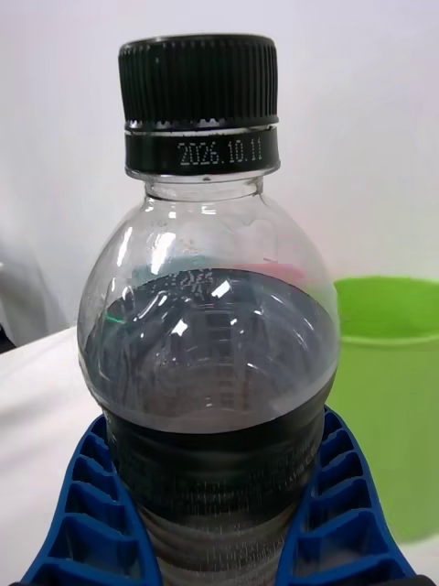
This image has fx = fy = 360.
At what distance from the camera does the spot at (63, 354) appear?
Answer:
Depth: 0.877 m.
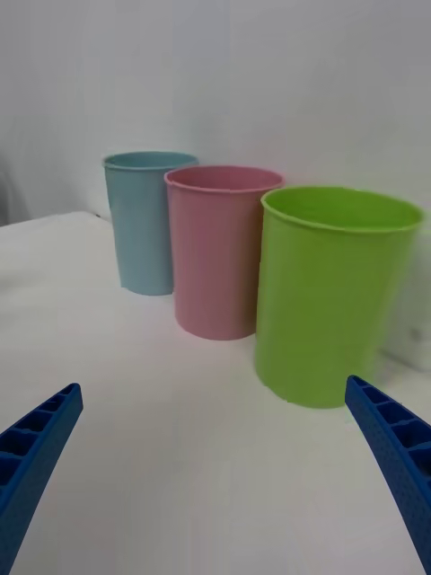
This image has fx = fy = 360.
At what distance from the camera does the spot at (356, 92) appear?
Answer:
Depth: 0.412 m.
